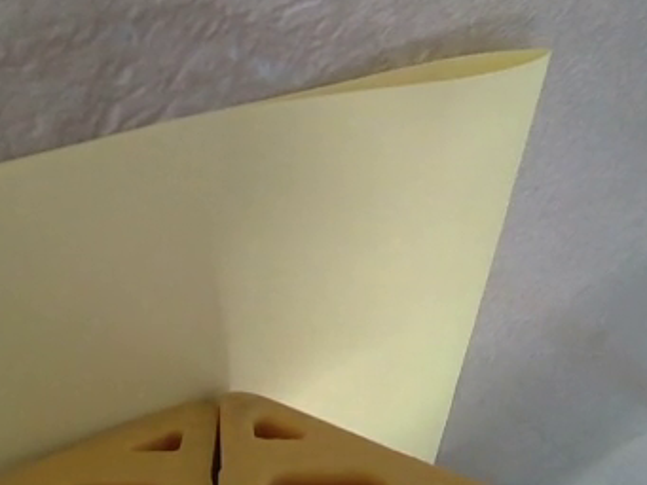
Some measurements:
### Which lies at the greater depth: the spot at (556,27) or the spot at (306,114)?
The spot at (556,27)

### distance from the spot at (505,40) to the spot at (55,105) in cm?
6cm

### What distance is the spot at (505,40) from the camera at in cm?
10cm

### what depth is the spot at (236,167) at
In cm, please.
8cm

